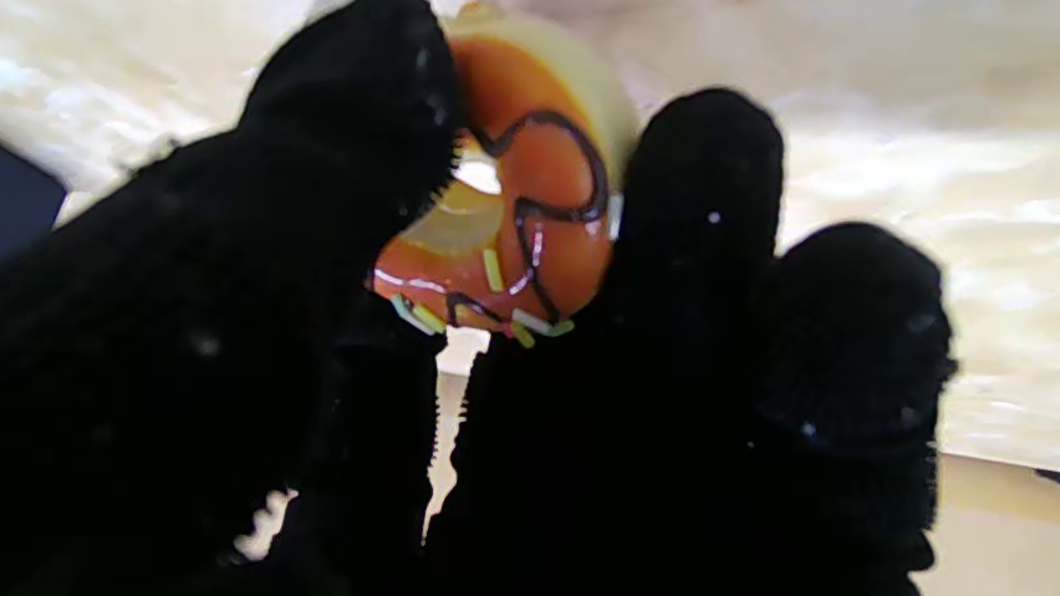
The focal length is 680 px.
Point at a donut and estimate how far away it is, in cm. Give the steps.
Pixel: (495, 265)
Opposite edges: (474, 327), (558, 26)
Apparent size = √((558 − 474)² + (327 − 26)²) = 313 px
True size ≈ 5.2 cm
Distance = focal length × true size ÷ apparent size = 680 × 5.2 ÷ 313 = 11.3 cm
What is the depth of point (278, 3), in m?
0.131
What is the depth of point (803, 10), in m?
0.104
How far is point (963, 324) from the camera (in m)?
0.198
